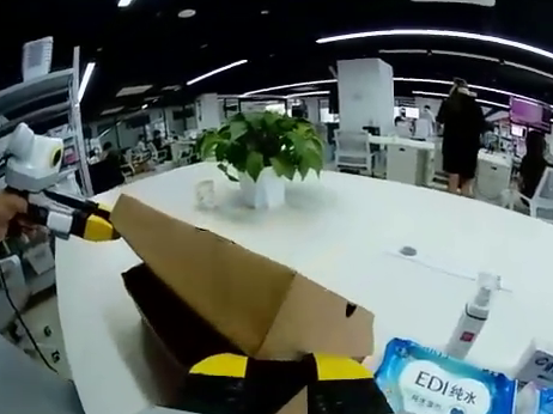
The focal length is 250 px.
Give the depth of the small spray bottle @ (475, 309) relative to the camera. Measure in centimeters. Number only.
18.7
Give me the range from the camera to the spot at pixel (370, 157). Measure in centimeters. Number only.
311.6
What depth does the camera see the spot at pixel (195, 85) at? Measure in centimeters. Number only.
604.7
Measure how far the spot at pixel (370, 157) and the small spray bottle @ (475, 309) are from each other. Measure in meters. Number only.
3.192
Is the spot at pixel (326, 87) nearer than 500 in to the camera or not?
yes
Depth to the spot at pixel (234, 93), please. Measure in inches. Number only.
245.5
